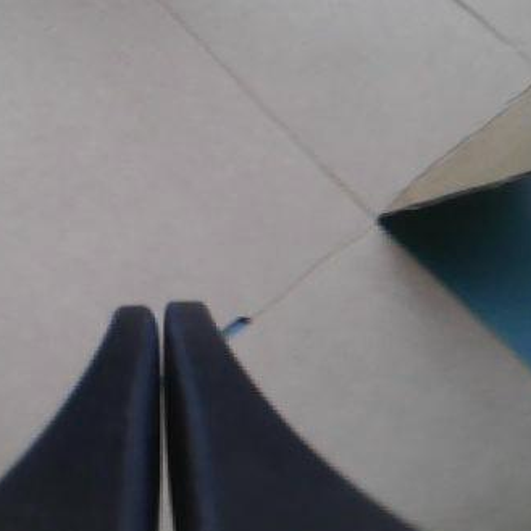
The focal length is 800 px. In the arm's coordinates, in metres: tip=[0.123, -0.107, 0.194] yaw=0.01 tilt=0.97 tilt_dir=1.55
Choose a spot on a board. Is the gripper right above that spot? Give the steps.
Board: at (47, 97)
Going straight down, the gripper lands at: (143, 517)
Error right in the picture ≈ -0.033 m
Error up in the picture ≈ 0.137 m
Picture right, in the arm's axes = (cos(yaw), sin(yaw)) = (cos(0.01), sin(0.01)) = (1.000, 0.010)
Picture up, in the arm's axes = (-sin(yaw), cos(yaw)) = (-0.010, 1.000)
Move = error right × picture right + error up × picture up = -0.033 × (1.000, 0.010) + 0.137 × (-0.010, 1.000) = (-0.034, 0.137) m
Goal = tip + move = (0.123, -0.107) + (-0.034, 0.137) = (0.089, 0.030) m
Distance to move = √((-0.034)² + 0.137²) = 0.141 m
Lined up (within 0.02 m)? 0.141 ≥ 0.02, so no
